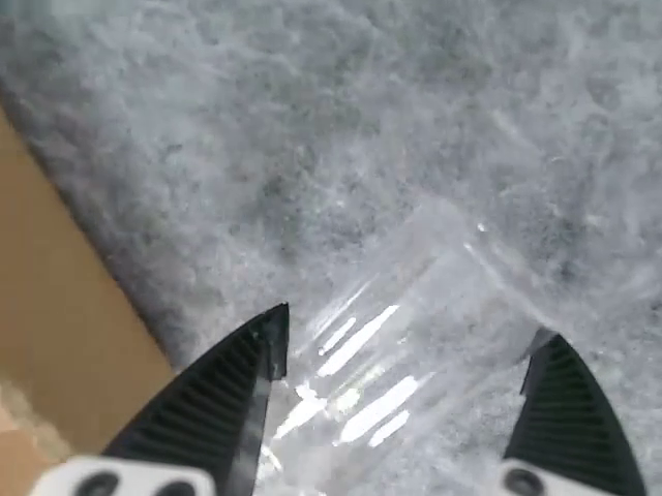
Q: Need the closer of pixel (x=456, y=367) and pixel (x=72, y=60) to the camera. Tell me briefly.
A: Pixel (x=72, y=60), I think.
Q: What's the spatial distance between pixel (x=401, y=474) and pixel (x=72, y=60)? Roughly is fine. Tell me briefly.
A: That's roughly 170 millimeters.
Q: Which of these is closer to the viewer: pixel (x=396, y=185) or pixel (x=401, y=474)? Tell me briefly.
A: Pixel (x=396, y=185) is nearer.
